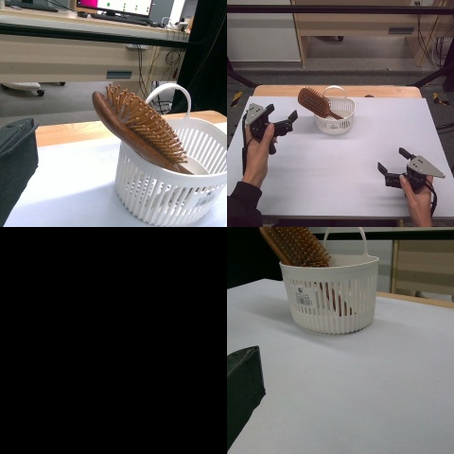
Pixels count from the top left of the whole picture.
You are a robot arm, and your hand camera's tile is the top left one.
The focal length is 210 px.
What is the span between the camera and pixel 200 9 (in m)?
1.249

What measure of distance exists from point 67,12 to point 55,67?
0.408 metres

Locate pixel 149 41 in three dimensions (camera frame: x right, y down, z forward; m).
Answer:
(0.207, -0.408, 1.175)

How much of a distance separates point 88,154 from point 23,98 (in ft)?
5.202

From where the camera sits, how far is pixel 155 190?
23.5 centimetres

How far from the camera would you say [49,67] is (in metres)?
1.340

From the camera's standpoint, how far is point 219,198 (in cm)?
32.7

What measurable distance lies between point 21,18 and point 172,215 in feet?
3.939

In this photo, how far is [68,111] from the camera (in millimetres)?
1694

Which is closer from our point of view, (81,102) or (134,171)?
(134,171)

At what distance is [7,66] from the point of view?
4.055ft

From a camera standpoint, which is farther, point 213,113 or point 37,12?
point 37,12

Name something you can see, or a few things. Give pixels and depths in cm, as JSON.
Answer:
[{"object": "hairbrush", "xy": [136, 128], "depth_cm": 18.9}]

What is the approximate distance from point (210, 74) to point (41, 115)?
127.5cm

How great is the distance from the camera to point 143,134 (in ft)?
0.641

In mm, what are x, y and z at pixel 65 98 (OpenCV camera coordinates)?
(-440, -134, 1882)

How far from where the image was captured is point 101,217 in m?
0.264

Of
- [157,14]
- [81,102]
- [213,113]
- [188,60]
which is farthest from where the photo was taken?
[157,14]
